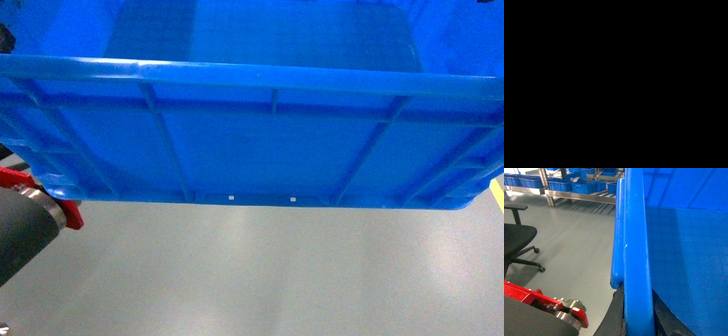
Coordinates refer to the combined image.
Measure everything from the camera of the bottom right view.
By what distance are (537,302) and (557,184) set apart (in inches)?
105.98

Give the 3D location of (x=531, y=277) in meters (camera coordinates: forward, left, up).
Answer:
(1.488, 0.924, -0.242)

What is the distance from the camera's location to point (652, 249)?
10.78 inches

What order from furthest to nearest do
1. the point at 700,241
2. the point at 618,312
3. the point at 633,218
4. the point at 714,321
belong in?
1. the point at 700,241
2. the point at 714,321
3. the point at 633,218
4. the point at 618,312

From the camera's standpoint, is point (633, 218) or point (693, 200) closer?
point (633, 218)

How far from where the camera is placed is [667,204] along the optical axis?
0.30 metres

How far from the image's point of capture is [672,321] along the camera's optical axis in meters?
0.07

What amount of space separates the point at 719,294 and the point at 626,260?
0.24 meters

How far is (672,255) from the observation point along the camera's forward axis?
26.8cm

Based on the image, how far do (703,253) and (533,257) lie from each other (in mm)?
1908

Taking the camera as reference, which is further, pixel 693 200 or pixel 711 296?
pixel 693 200

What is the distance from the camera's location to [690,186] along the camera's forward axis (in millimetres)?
265

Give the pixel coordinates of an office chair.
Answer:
[518,241]

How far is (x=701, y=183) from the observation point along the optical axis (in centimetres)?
26.0

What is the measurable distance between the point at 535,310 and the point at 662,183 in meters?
0.40

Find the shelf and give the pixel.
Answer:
(578, 196)

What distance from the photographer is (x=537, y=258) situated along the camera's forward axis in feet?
5.67

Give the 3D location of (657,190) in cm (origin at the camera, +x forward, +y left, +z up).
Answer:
(27.5, -7.4, 12.4)

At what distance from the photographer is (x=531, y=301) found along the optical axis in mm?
391
